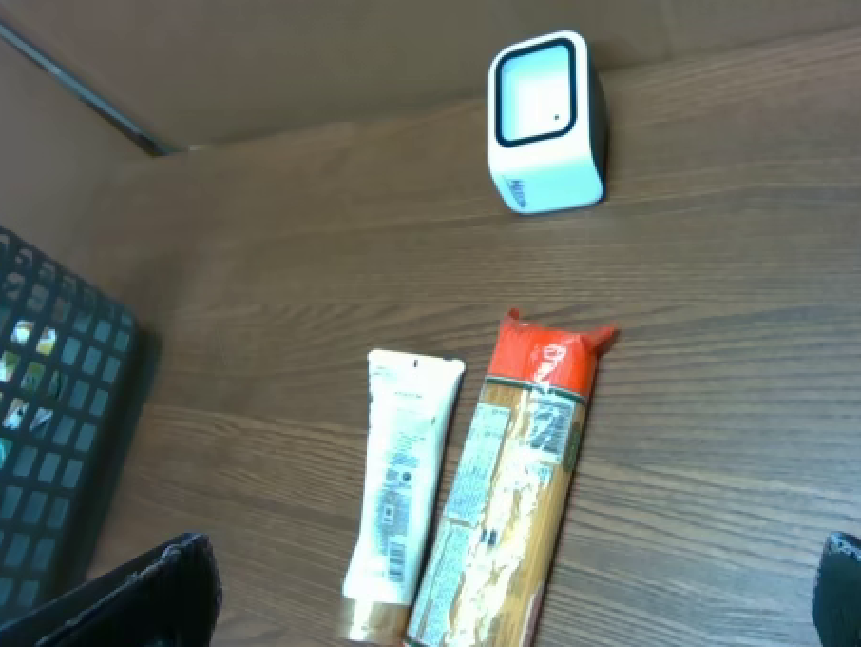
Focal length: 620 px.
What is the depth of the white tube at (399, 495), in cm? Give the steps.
Actual size: about 20.2 cm
Endpoints: (381, 641), (417, 354)
Apparent size = sqrt((417 - 381)^2 + (641 - 354)^2) = 289 px
Distance from the camera = focal length * actual size / apparent size = 620 * 20.2 / 289 = 43.3 cm
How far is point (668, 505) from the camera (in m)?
0.391
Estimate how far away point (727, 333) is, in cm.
42.4
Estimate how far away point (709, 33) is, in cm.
53.2
